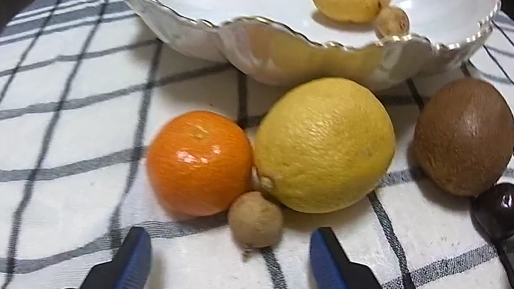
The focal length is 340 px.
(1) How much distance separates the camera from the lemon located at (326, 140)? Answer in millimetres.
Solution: Roughly 115 millimetres
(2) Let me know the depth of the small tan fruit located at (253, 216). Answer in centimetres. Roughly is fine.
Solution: Roughly 13 centimetres
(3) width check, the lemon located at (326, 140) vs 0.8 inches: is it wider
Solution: Yes
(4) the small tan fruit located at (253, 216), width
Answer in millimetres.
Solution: Roughly 21 millimetres
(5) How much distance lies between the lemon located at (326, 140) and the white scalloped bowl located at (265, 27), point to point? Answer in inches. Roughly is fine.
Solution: Roughly 2 inches
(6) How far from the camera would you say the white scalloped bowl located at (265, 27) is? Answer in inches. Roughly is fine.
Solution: Roughly 5 inches
